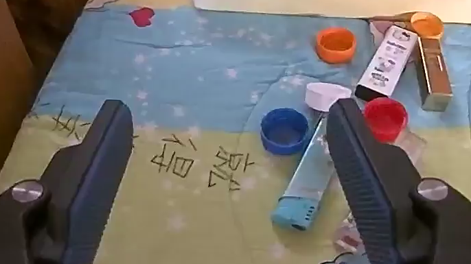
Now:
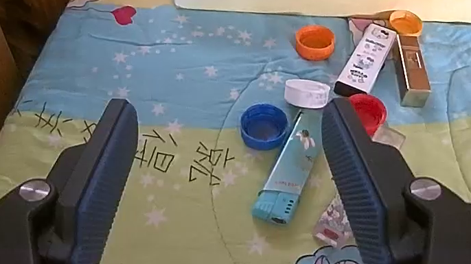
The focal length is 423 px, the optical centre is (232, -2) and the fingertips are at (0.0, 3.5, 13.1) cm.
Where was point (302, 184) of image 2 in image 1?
[323, 190]
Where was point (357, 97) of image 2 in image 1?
[378, 100]
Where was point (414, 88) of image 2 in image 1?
[435, 91]
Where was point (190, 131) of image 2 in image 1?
[210, 135]
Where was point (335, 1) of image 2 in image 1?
[355, 2]
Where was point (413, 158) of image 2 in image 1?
[434, 162]
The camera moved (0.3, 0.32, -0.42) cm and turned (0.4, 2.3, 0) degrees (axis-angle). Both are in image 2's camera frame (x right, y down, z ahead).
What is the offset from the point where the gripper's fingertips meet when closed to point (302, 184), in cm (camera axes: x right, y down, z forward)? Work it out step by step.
In image 1: (323, 190)
Lens distortion: too large to triangulate
Depth ≈ 22.2 cm
Right of the camera ≈ 4.0 cm
Down from the camera ≈ 10.6 cm
Offset = (right, down, depth) − fingertips = (4.0, 10.6, 22.2) − (0.0, 3.5, 13.1) = (4.0, 7.1, 9.1) cm
Between the fingers? no
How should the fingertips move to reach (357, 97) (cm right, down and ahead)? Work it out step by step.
In image 1: (378, 100)
Lens distortion: too large to triangulate
Depth ≈ 27.3 cm
Right of the camera ≈ 8.5 cm
Down from the camera ≈ 6.7 cm
Offset = (right, down, depth) − fingertips = (8.5, 6.7, 27.3) − (0.0, 3.5, 13.1) = (8.5, 3.2, 14.2) cm
Between the fingers? no
